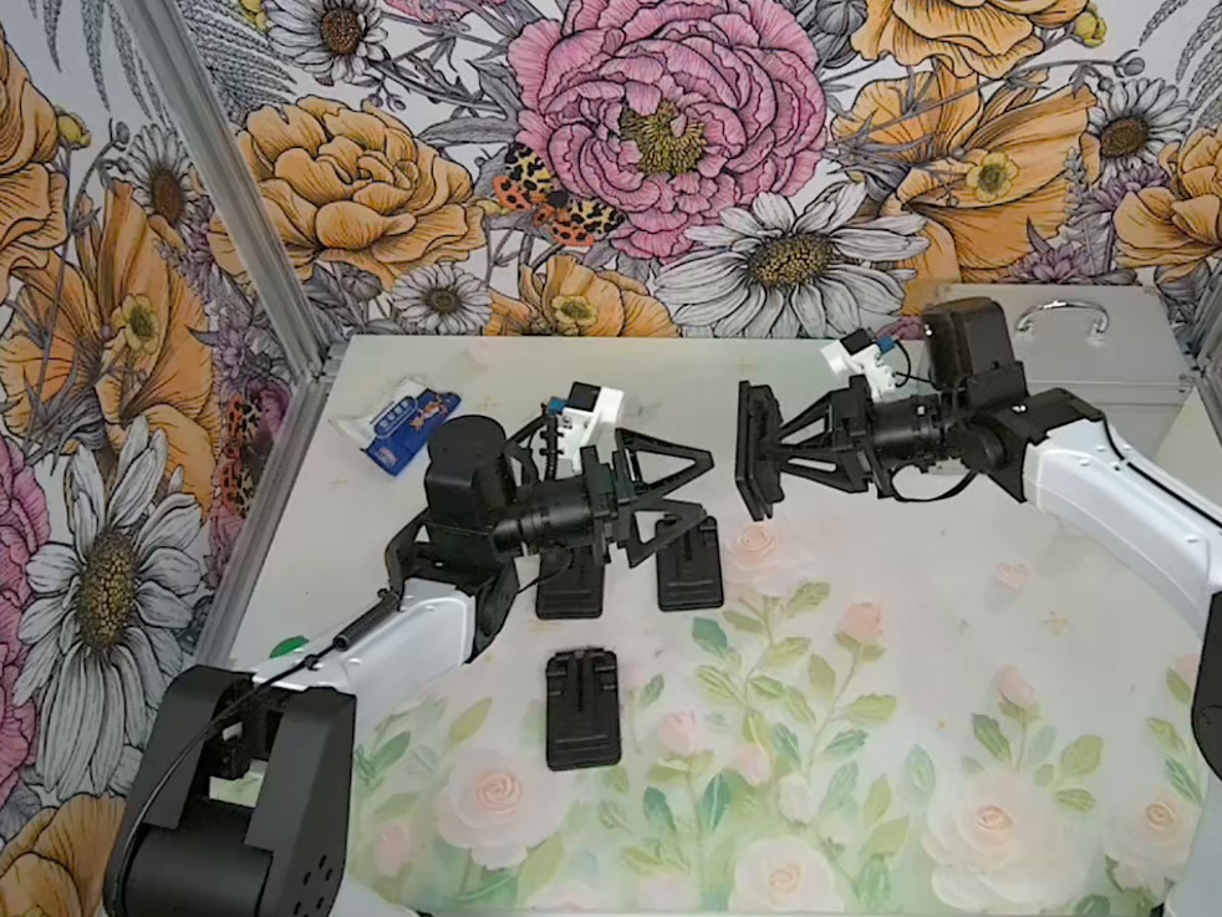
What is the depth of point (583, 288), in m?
1.210
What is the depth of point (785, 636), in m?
0.983
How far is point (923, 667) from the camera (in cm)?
95.8
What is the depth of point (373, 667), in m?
0.541
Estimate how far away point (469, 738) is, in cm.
90.8
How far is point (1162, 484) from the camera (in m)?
0.590
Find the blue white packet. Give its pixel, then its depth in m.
(400, 438), 1.123 m
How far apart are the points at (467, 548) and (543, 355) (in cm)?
57.9
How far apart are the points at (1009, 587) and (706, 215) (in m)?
0.547
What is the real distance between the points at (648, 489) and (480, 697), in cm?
35.6
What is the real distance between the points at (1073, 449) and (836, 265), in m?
0.594
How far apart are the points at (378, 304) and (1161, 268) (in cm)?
100.2
